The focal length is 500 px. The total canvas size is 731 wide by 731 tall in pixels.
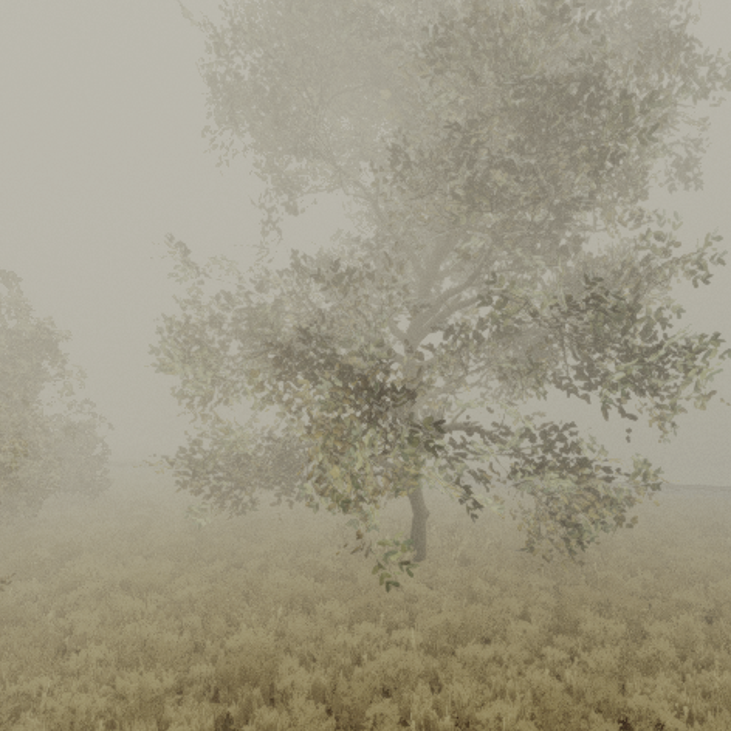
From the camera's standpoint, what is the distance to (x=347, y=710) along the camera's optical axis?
19.6ft

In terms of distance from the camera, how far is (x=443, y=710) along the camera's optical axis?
18.9ft

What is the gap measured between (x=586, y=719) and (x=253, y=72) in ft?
45.3

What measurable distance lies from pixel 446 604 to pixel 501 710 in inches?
155

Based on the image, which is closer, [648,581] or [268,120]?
[648,581]

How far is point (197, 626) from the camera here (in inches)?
328

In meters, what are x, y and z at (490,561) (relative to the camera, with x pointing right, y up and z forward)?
(3.18, -4.97, 12.06)

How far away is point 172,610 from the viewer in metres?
9.00

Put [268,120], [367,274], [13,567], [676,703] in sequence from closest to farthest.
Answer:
[676,703], [367,274], [13,567], [268,120]

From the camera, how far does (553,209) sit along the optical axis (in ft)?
32.1

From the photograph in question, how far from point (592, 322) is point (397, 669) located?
5715 millimetres

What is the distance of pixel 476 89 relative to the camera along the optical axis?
9.47 meters

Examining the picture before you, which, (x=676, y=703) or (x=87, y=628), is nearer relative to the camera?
(x=676, y=703)

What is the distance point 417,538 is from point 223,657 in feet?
21.3

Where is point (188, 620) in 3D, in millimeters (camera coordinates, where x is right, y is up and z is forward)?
(-2960, -4334, 8462)

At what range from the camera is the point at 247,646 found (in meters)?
6.52

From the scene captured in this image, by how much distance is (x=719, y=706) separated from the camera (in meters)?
5.74

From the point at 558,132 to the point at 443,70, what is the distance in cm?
214

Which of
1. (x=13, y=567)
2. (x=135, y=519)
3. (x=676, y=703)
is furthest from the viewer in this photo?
(x=135, y=519)

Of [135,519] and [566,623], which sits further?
[135,519]

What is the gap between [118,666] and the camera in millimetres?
6836

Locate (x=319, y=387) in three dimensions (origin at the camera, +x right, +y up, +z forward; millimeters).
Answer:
(-664, -367, 7662)
